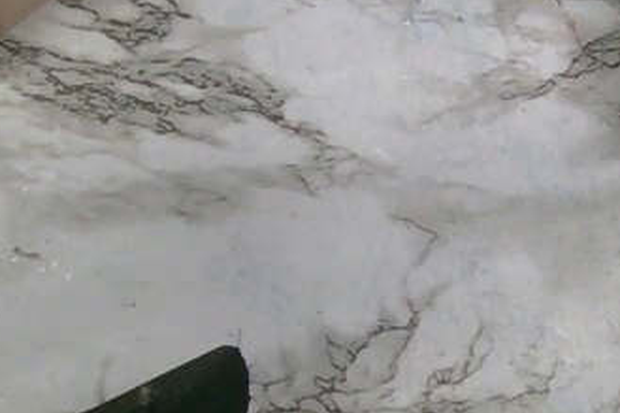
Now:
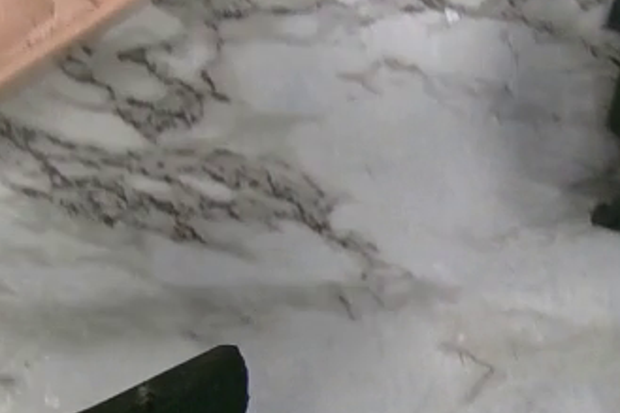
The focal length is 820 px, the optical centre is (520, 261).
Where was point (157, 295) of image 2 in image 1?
[148, 179]
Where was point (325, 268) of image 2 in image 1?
[283, 152]
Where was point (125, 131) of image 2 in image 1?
[110, 45]
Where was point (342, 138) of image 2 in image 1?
[285, 44]
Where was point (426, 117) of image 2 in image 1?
[352, 24]
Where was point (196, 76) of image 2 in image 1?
out of view
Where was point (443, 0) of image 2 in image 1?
out of view
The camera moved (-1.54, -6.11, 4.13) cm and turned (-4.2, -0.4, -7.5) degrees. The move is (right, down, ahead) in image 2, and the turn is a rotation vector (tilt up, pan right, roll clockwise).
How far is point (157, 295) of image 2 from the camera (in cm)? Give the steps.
In image 1: (148, 179)
Lens distortion: small
Without the rotation = (148, 179) rotated by (4.2, 0.4, 7.5) degrees = (168, 70)
Parallax in y = 70 - 295 = -225 px
Pixels from centre = 70 - 261 = -191 px
Depth = (focal length * move down - pixels from centre * move ahead) / parallax = (820 * (-6.11) - (-191) * 4.13) / (-225) = (-5010.2 - (-788.83)) / (-225) = -4221.37 / (-225) = 18.8 cm
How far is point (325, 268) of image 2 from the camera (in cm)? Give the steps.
In image 1: (283, 152)
Lens distortion: small
Without the rotation = (283, 152) rotated by (4.2, 0.4, 7.5) degrees = (306, 60)
Parallax in y = 60 - 268 = -208 px
Pixels from centre = 60 - 261 = -201 px
Depth = (focal length * move down - pixels from centre * move ahead) / parallax = (820 * (-6.11) - (-201) * 4.13) / (-208) = (-5010.2 - (-830.13)) / (-208) = -4180.07 / (-208) = 20.1 cm
